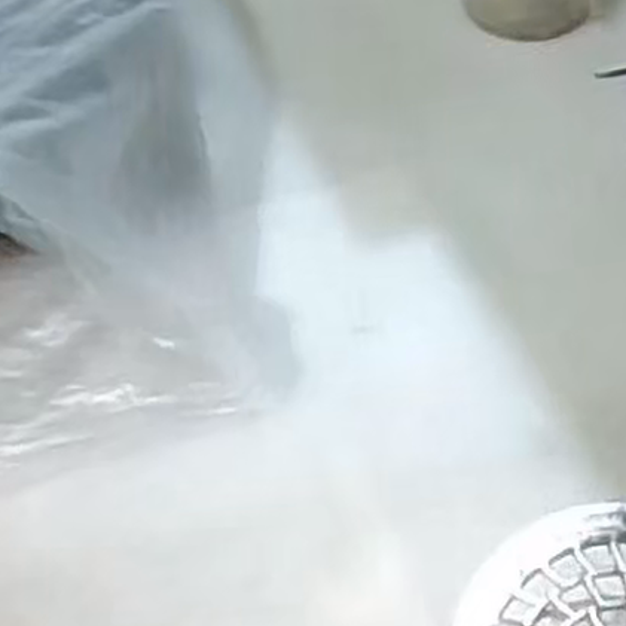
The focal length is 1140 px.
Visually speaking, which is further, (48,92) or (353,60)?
(353,60)

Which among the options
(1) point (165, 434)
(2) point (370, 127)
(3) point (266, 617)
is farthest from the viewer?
(2) point (370, 127)

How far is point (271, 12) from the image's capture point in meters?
0.771

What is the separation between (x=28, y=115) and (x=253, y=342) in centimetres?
17.0

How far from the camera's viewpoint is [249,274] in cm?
64.4

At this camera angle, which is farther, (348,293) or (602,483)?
(348,293)

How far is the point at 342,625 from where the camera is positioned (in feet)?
1.702

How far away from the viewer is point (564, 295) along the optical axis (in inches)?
23.99

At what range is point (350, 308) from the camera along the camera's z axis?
626 millimetres

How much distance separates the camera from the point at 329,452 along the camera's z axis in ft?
1.871

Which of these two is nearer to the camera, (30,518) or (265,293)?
(30,518)

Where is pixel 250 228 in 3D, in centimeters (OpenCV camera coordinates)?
(-3.6, -4.9, 66.4)

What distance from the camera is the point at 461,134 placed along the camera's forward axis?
69.1 centimetres

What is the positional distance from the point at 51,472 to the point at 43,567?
0.047 metres

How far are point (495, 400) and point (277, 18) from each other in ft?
1.085

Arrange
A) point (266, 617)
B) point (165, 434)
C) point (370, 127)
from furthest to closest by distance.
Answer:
point (370, 127)
point (165, 434)
point (266, 617)

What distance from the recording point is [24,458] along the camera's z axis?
23.25 inches

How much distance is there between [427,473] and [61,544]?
0.595 ft

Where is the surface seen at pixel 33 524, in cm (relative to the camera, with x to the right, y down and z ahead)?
(-13.7, 10.3, 57.6)

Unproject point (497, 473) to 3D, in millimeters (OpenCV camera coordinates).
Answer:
(89, 77, 551)

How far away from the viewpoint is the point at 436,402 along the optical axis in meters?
0.583

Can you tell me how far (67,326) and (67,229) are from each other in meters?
0.112

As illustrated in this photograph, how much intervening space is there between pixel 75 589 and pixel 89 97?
0.237m
